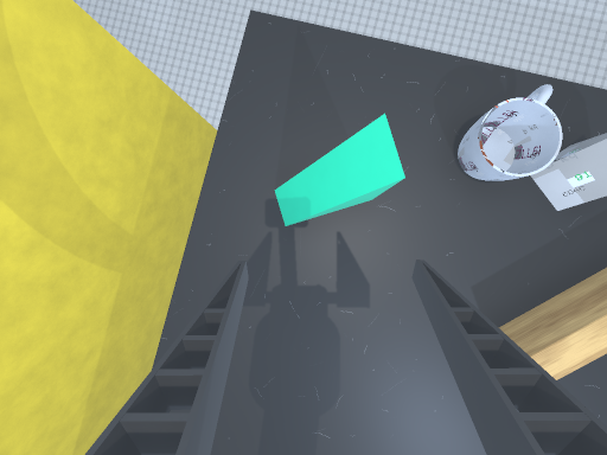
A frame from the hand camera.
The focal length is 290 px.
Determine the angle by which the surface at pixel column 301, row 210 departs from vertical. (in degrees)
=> 36 deg
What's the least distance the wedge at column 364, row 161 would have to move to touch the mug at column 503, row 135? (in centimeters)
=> 10.8 centimeters
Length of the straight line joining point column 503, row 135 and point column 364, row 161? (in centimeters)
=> 22.9 centimeters
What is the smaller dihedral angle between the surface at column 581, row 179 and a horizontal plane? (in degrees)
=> 59 deg
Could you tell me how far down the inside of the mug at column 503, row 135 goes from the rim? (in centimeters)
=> 5.9 centimeters
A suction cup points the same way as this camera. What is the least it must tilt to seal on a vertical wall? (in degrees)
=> 85 deg
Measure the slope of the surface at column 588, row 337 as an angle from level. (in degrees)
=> 0 deg
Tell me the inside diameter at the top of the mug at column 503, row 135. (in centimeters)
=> 7.4 centimeters
